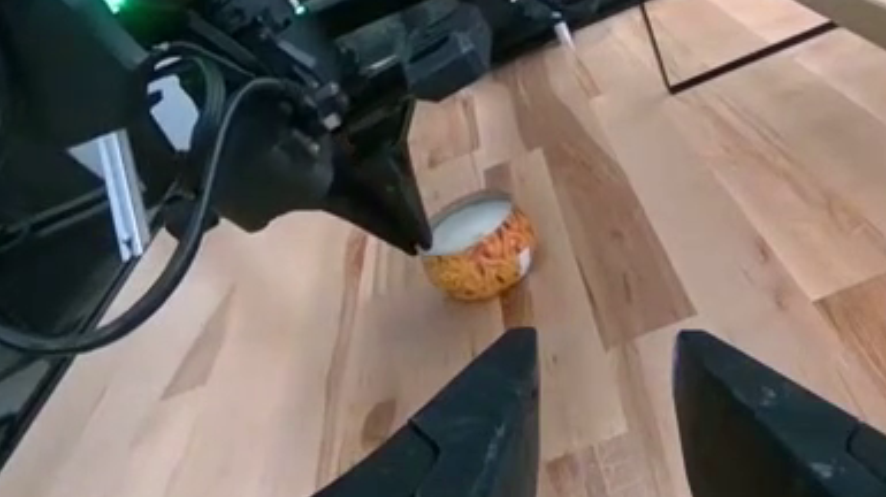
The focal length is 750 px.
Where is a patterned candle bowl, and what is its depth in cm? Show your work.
Location: (479, 254)
Endpoints: (430, 279), (526, 216)
Apparent size = √((526 - 430)² + (279 - 216)²) = 115 px
Real size ≈ 6.1 cm
Depth = focal length × real size / apparent size = 750 × 6.1 / 115 = 39.8 cm
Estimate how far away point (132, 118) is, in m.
0.250
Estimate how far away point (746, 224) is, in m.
0.371
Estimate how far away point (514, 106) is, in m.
0.615
